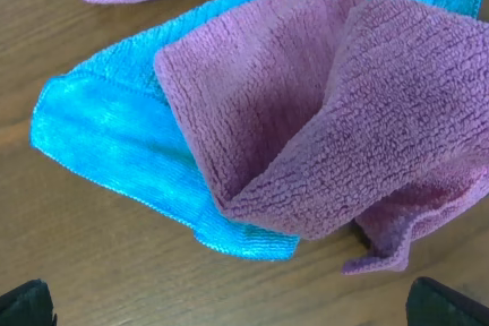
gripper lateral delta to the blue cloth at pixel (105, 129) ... Left 0.079 metres.
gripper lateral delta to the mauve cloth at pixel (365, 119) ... Right 0.054 metres.
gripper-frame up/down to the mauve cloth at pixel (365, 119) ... Up 0.031 metres.
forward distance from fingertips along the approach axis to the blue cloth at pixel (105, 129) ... 0.159 metres.
